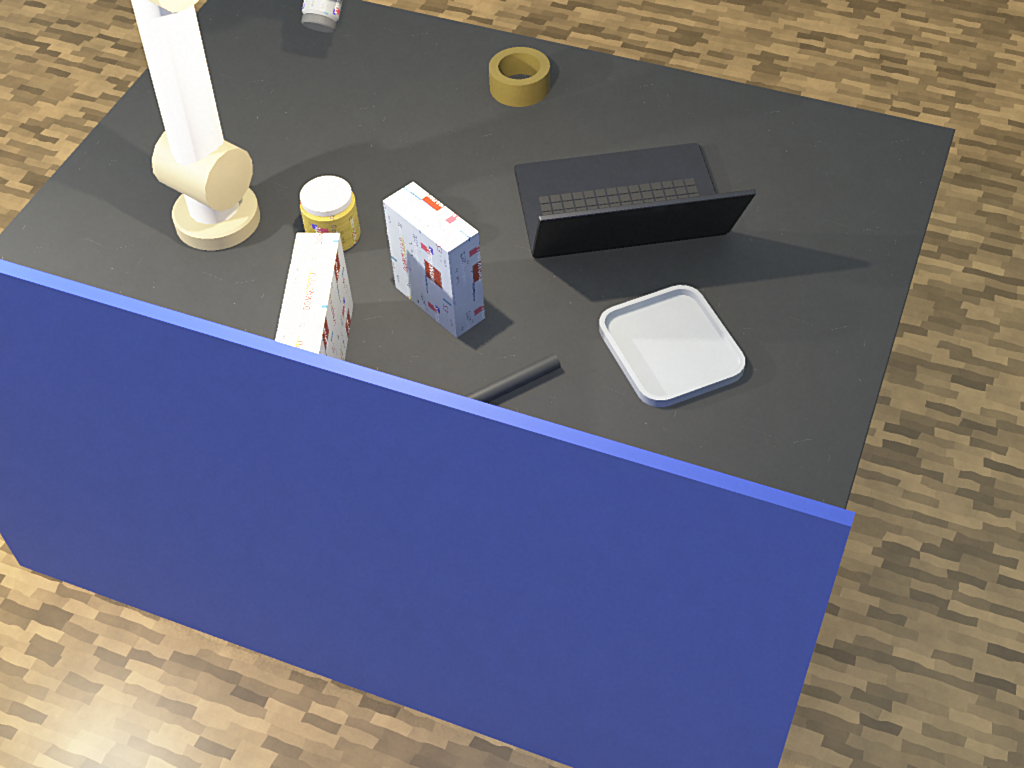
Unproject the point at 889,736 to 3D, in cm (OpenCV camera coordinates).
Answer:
(65.0, 60.7, 229.0)

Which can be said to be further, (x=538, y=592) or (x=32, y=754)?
(x=32, y=754)

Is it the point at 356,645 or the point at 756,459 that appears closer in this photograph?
the point at 756,459

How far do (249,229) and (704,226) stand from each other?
2.432 ft

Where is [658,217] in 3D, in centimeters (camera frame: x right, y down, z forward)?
(22.2, -25.2, 201.3)

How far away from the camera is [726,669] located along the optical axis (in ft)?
5.940

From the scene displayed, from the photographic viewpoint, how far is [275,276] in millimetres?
2142

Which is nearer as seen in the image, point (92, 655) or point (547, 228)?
point (547, 228)

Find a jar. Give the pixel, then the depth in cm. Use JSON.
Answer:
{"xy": [321, 14], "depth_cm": 216.6}

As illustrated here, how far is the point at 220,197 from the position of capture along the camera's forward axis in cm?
210.8

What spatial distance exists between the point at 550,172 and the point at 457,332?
15.14 inches

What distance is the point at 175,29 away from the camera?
74.47 inches

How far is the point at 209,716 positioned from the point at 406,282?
0.882 metres

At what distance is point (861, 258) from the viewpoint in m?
2.123

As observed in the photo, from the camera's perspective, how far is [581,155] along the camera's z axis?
2.298 metres

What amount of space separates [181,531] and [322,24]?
85.6cm

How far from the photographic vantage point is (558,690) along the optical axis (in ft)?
6.773

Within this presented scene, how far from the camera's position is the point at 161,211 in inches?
88.42
